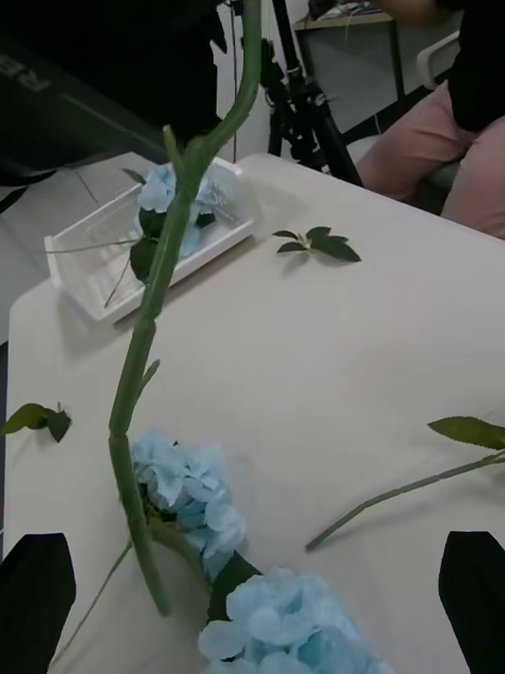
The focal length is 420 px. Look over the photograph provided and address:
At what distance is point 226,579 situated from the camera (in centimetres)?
32.5

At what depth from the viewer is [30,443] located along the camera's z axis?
1.993ft

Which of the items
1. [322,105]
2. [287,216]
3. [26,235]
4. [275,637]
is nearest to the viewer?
[275,637]

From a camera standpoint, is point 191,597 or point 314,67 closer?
point 191,597

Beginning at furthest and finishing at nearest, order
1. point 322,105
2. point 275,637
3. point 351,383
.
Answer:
point 322,105, point 351,383, point 275,637

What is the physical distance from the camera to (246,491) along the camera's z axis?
0.43 metres

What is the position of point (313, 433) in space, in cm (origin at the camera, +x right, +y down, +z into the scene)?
(6.5, 10.2, 44.7)

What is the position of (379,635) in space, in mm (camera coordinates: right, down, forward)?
(94, 220, 308)

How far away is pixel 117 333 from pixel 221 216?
0.33m

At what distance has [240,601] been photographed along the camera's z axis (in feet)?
0.95

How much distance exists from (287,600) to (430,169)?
1356 millimetres

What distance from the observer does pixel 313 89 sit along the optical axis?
3.590 ft

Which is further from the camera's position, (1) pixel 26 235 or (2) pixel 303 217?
(1) pixel 26 235

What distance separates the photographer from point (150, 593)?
39.0 cm

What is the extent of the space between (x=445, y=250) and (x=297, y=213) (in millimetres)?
301

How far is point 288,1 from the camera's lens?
219.4 centimetres

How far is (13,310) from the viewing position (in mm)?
964

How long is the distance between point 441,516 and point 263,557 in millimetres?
158

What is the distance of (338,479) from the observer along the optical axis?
1.317 feet

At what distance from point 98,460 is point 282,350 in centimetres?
27.6

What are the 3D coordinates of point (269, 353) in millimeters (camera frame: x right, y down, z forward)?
(22, 21, 554)

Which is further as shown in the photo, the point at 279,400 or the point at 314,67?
the point at 314,67

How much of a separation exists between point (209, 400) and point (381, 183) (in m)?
1.18
